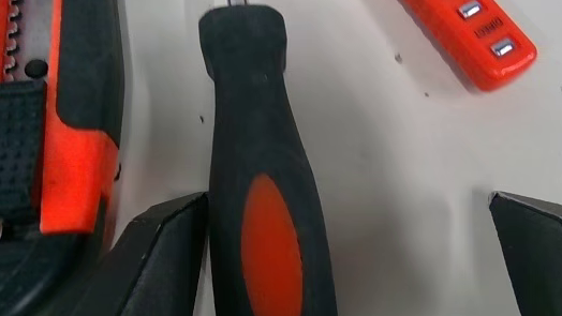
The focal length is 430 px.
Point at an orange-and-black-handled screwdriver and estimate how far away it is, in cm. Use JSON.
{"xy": [272, 285], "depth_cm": 8.1}
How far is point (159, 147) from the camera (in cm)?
10.9
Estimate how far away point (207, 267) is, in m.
0.10
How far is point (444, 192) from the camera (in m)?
0.11
